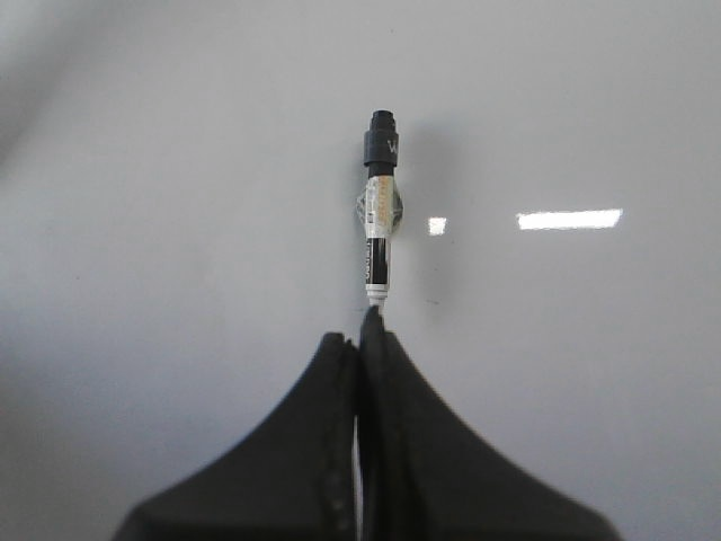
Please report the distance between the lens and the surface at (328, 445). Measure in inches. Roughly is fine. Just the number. 3
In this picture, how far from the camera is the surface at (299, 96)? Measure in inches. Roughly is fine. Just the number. 15
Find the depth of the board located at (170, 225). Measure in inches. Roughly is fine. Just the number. 15
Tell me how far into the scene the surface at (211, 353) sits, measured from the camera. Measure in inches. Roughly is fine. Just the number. 14
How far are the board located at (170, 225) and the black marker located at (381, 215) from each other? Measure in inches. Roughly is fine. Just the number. 6
